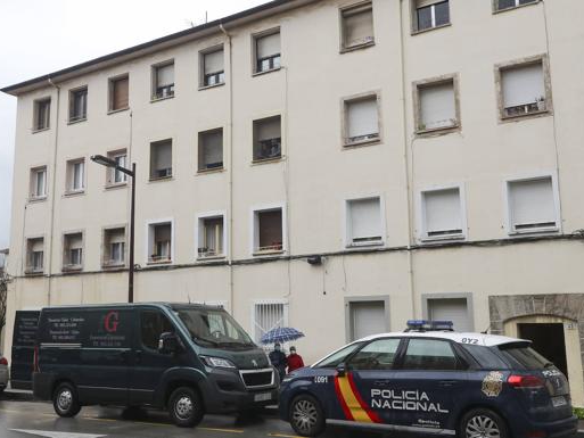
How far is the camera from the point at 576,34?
14.9 m

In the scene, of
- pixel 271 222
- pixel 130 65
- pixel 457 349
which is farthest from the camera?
pixel 130 65

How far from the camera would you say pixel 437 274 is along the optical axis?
15.8 m

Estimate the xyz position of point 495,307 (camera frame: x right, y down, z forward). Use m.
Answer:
(4.60, 2.00, 14.99)

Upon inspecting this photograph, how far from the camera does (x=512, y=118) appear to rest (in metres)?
15.4

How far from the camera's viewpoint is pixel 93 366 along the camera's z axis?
41.5ft

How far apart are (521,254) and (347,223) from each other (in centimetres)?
456

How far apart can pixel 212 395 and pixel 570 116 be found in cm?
988

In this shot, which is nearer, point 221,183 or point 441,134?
point 441,134

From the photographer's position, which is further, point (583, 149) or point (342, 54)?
point (342, 54)

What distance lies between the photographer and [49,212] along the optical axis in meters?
24.4

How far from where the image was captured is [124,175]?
2265 cm

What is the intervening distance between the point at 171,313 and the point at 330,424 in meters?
3.54

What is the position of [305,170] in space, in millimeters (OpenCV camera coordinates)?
(379, -1368, 18382)

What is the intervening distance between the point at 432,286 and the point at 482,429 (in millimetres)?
7385

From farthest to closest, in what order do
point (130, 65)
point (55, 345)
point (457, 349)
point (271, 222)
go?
point (130, 65) > point (271, 222) > point (55, 345) > point (457, 349)

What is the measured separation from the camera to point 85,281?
891 inches

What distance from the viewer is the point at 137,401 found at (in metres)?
12.0

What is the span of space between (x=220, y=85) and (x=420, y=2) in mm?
6637

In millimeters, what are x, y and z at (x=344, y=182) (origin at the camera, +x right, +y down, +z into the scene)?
(1398, -975, 17634)

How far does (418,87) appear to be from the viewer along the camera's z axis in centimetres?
1691

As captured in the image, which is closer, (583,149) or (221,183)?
(583,149)

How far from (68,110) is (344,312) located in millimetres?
13957
